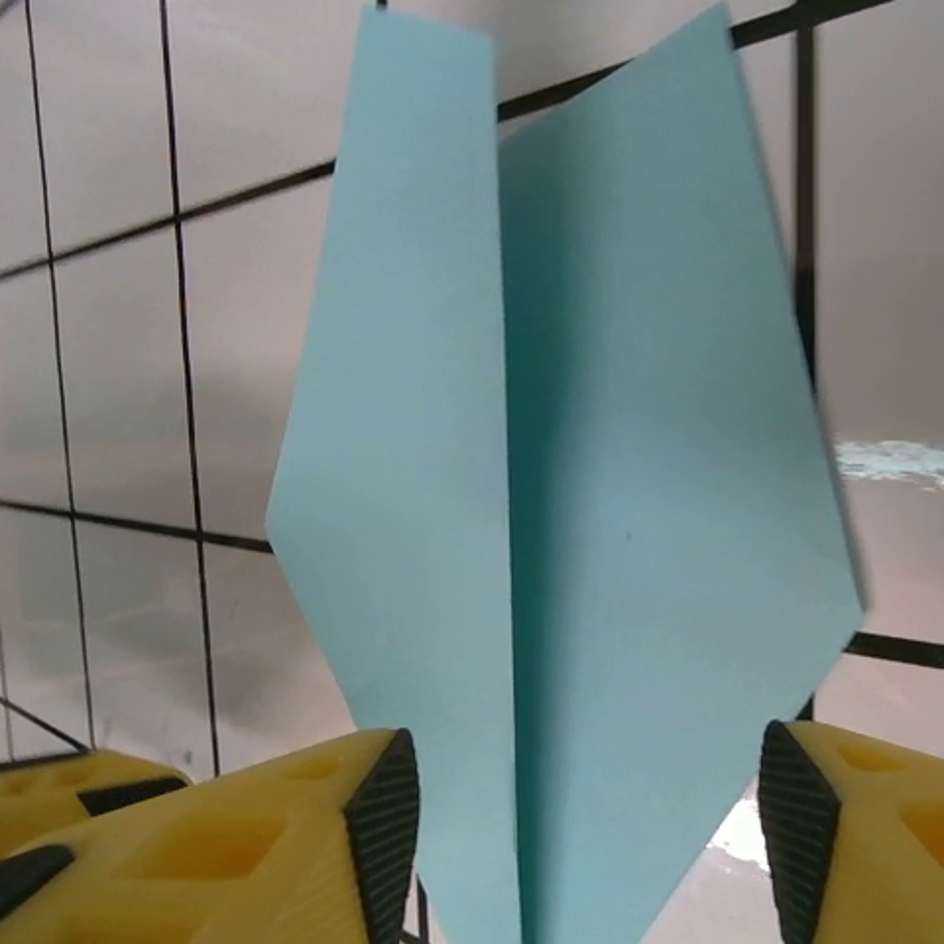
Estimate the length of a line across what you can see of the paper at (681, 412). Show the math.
True size ~ 15.0 cm
Edge pixels: (671, 37), (694, 855)
Size in the image = sqrt((694 - 671)**2 + (855 - 37)**2) = 818 px
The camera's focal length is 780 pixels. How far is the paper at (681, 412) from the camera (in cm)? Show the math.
Distance = focal length * true size / size in the image = 780 * 15.0 / 818 = 14.3 cm
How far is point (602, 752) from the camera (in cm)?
16.0
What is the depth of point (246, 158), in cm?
21.5
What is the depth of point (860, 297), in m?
0.121
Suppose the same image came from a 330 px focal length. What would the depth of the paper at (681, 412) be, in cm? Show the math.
Distance = focal length * true size / size in the image = 330 * 15.0 / 818 = 6.1 cm
